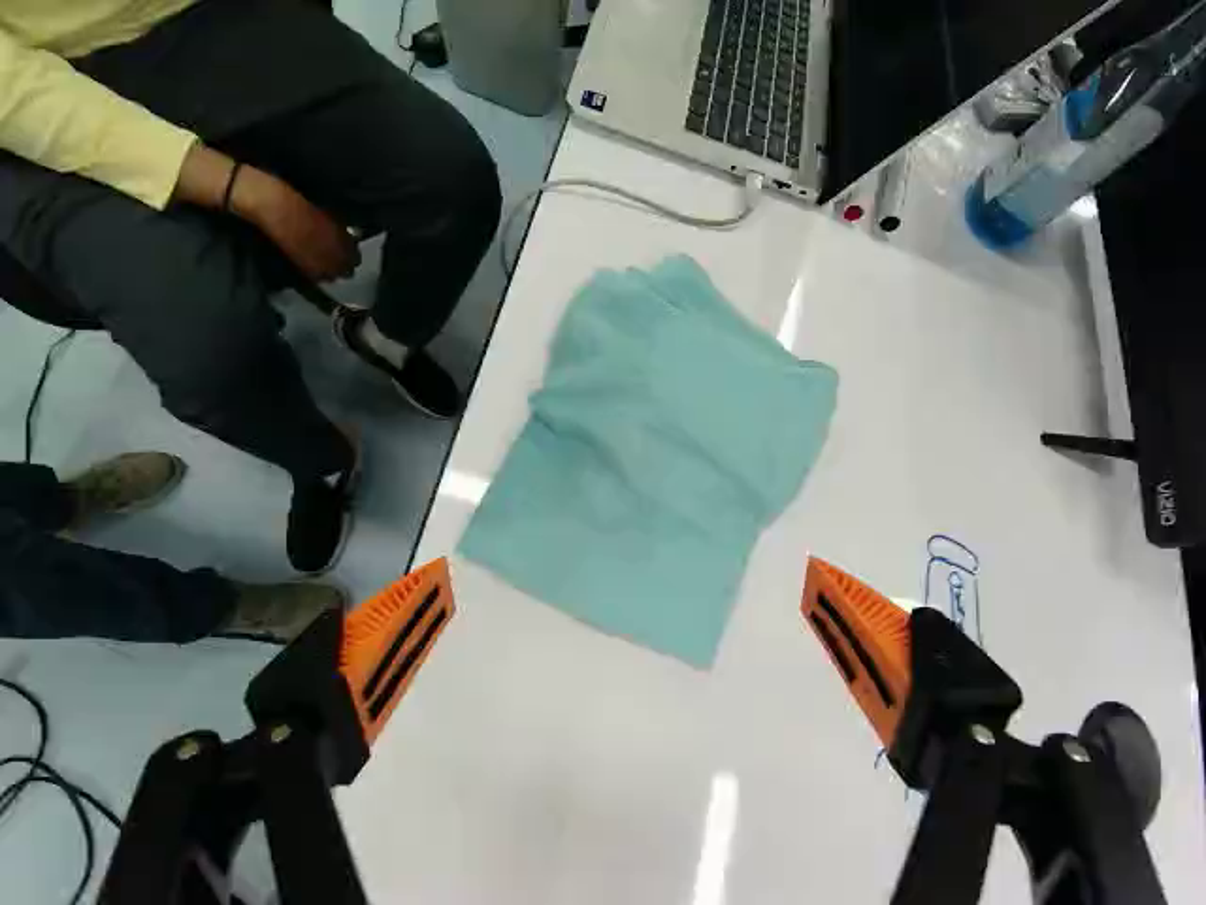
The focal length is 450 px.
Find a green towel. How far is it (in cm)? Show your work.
Location: (651, 455)
Endpoints: (538, 391), (779, 512)
Size in the image = √((779 - 538)² + (512 - 391)²) = 270 px
True size ≈ 16.9 cm
Depth = focal length · true size / size in the image = 450 · 16.9 / 270 = 28.2 cm
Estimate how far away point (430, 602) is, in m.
0.165
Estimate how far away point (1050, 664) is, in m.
0.312
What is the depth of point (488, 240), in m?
0.625
